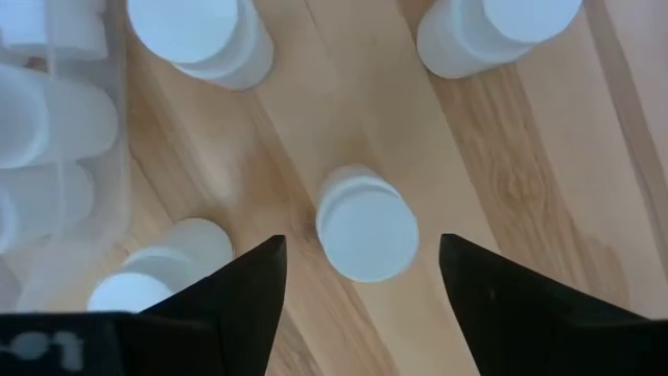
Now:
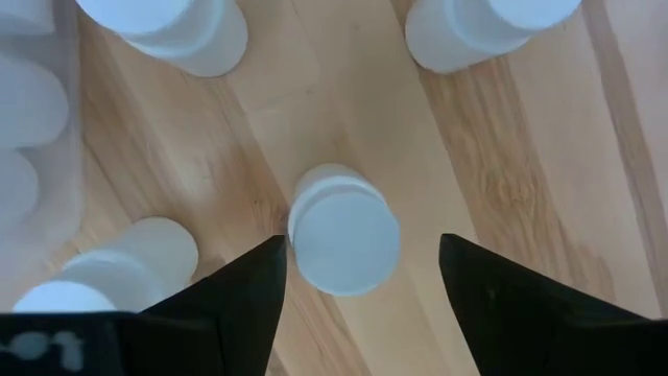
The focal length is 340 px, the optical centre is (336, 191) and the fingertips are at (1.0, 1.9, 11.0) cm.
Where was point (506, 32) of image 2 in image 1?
[506, 44]
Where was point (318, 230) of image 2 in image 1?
[344, 226]
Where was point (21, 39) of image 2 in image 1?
[80, 64]
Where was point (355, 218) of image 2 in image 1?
[378, 214]
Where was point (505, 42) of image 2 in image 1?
[507, 52]
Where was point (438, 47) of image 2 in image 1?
[448, 57]
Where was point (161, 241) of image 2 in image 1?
[202, 240]
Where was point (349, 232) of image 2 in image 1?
[372, 226]
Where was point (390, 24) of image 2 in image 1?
[403, 36]
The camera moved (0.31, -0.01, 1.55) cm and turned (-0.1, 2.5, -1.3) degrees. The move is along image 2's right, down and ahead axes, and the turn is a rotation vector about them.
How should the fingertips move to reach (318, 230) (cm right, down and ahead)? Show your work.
Match in image 1: (344, 226)
Lens distortion: small
With the camera's turn undone = (344, 226) rotated by (0.1, -2.5, 1.3) degrees = (328, 225)
Parallax in x = 328 − 318 = 10 px
Pixels from centre = 328 − 336 = -8 px
Depth = (focal length × move right − pixels from centre × move ahead) ÷ parallax = (340 × 0.31 − (-8) × 1.55) ÷ 10 = (105.4 − (-12.4)) ÷ 10 = 117.8 ÷ 10 = 11.8 cm
Right of the camera = (x − centre x) × depth ÷ focal length = (318 − 336) × 11.8 ÷ 340 = -0.6 cm
Down from the camera = (y − centre y) × depth ÷ focal length = (230 − 191) × 11.8 ÷ 340 = 1.4 cm
From the fingertips = (right, down, depth) − fingertips = (-0.6, 1.4, 11.8) − (1.0, 1.9, 11.0) = (-1.6, -0.5, 0.8) cm
Between the fingers? maybe
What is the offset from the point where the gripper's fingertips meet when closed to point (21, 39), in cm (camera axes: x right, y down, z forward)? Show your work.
Match in image 1: (80, 64)
Lens distortion: small
With the camera's turn undone = (80, 64) rotated by (0.1, -2.5, 1.3) degrees = (59, 53)
Parallax in x = 59 − 21 = 38 px
Pixels from centre = 59 − 336 = -277 px
Depth = (focal length × move right − pixels from centre × move ahead) ÷ parallax = (340 × 0.31 − (-277) × 1.55) ÷ 38 = (105.4 − (-429.35)) ÷ 38 = 534.75 ÷ 38 = 14.1 cm
Right of the camera ≈ -13.2 cm
Down from the camera ≈ -6.4 cm
From the fingertips = (right, down, depth) − fingertips = (-13.2, -6.4, 14.1) − (1.0, 1.9, 11.0) = (-14.2, -8.3, 3.1) cm
Between the fingers? no
